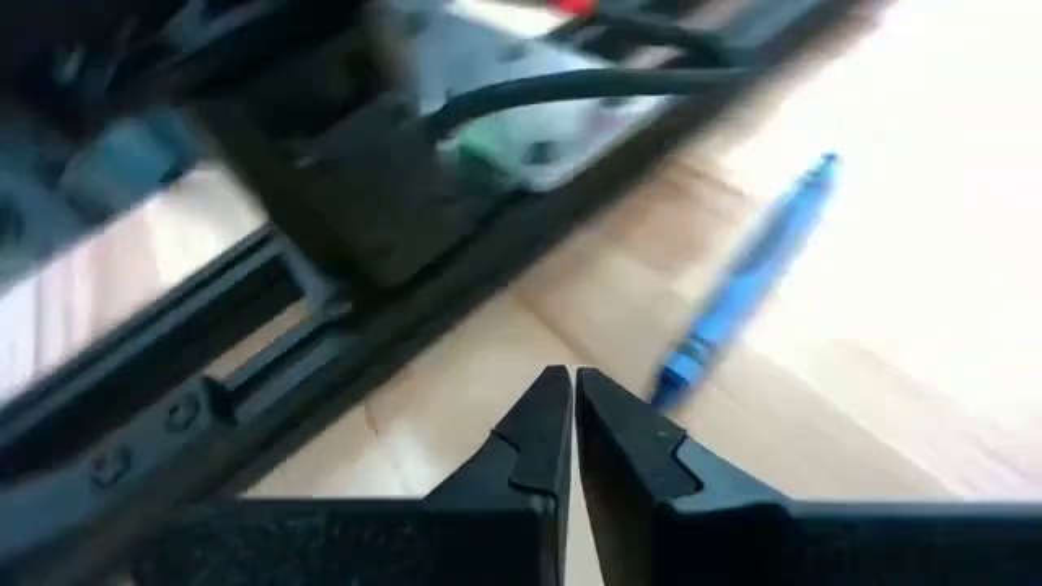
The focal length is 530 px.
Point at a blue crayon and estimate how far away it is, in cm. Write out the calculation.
Pixel: (741, 285)
Edges: (730, 270), (765, 295)
Size in pixels = √((765 - 730)² + (295 - 270)²) = 43 px
Physical size ≈ 1.1 cm
Distance from the camera = focal length × physical size / size in pixels = 530 × 1.1 / 43 = 13.6 cm
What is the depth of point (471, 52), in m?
0.195
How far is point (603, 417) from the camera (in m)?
0.081
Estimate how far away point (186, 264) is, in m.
0.215
